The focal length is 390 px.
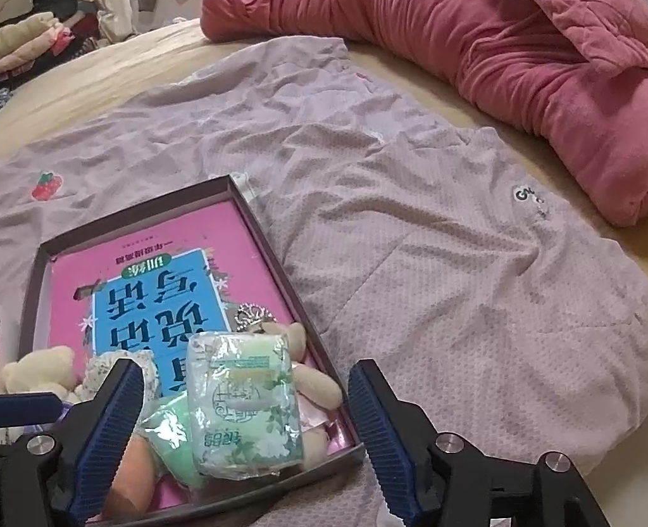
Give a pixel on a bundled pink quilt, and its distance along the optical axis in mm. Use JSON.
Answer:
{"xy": [478, 39], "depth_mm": 442}

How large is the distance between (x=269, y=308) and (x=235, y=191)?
0.14m

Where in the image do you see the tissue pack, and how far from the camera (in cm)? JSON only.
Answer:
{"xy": [243, 413], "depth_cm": 18.4}

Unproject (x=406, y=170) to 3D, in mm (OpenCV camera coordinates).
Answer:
(86, -93, 386)

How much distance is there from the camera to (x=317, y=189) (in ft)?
1.28

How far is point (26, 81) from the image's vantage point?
135.2cm

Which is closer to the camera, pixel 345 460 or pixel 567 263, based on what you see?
pixel 345 460

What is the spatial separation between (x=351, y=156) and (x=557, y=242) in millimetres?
242

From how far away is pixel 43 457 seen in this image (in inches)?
2.44

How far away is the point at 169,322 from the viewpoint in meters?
0.29

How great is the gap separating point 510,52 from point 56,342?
60.5 cm

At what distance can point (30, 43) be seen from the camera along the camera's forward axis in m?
1.26

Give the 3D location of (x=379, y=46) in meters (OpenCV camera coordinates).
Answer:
(0.144, -0.481, 0.780)

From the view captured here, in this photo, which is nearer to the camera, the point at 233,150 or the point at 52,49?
the point at 233,150

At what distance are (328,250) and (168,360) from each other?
0.16 metres

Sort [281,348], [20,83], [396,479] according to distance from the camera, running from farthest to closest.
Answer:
1. [20,83]
2. [281,348]
3. [396,479]

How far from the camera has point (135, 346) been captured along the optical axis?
278 mm

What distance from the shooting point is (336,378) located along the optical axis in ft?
0.74

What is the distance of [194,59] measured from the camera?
0.89m
